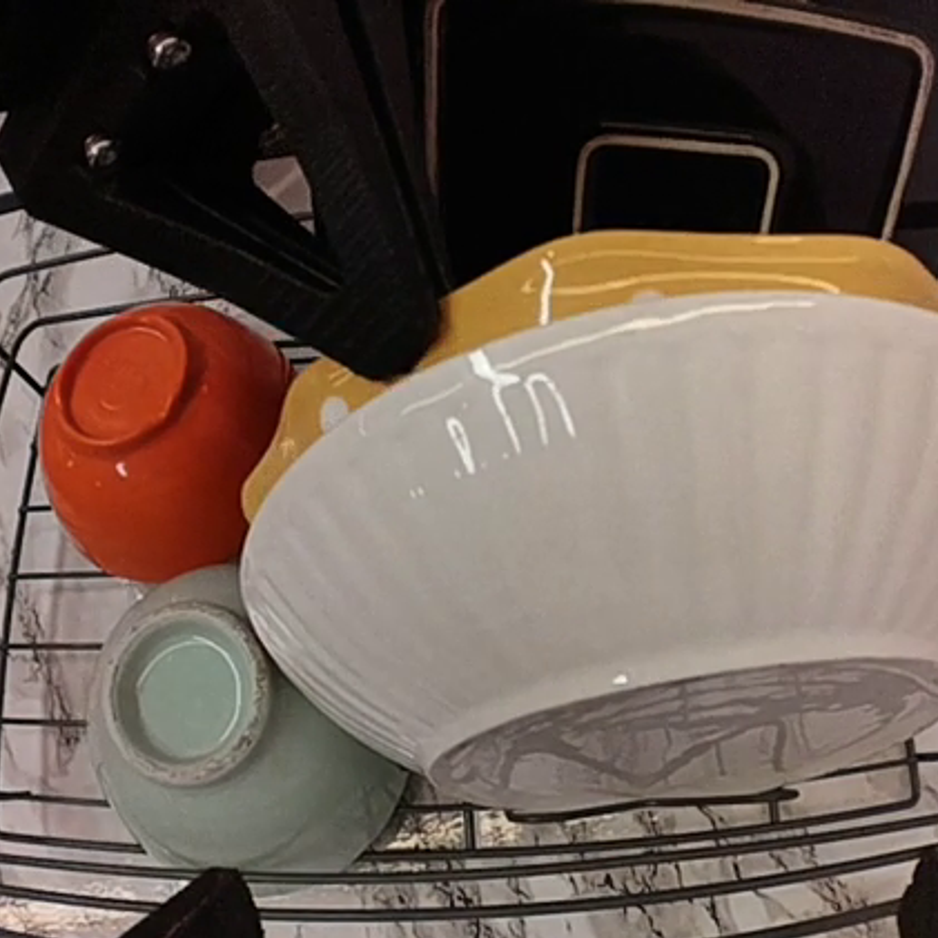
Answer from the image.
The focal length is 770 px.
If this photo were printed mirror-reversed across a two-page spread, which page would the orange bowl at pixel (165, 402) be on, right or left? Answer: Right.
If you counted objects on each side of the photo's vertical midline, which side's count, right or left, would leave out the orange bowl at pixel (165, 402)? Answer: Right.
